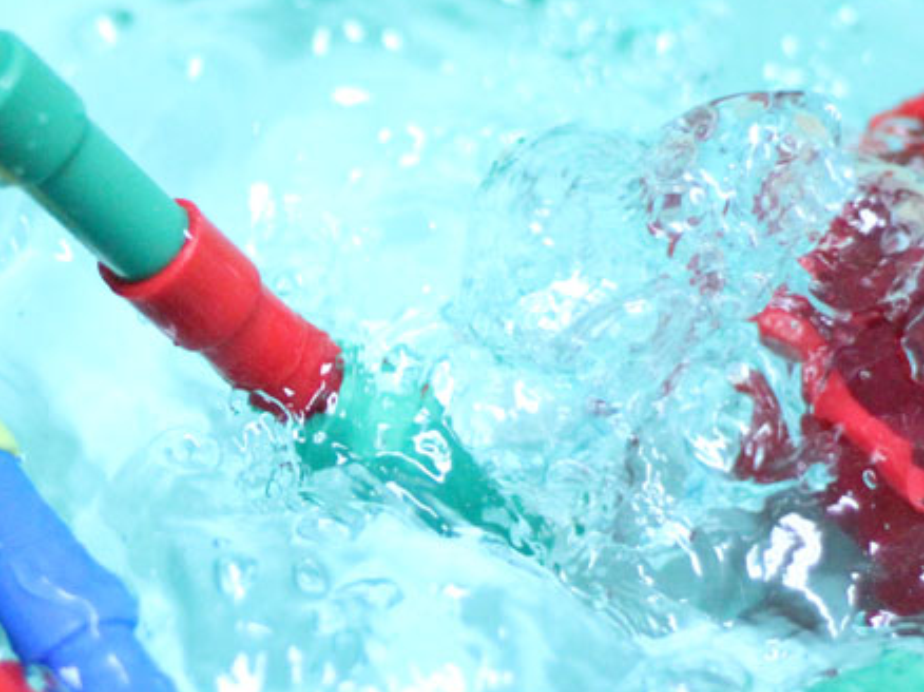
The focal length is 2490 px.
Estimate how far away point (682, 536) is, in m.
0.635
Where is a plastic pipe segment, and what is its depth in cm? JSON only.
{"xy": [100, 663], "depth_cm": 56.1}
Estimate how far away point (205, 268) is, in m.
0.575
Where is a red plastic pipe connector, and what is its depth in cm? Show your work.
Pixel: (237, 321)
Edges: (100, 266), (328, 399)
Size in pixels = sqrt((328 - 100)**2 + (399 - 266)**2) = 264 px
Real size ~ 6.3 cm
Distance from the camera = focal length * real size / size in pixels = 2490 * 6.3 / 264 = 59.4 cm
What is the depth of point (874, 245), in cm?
67.0
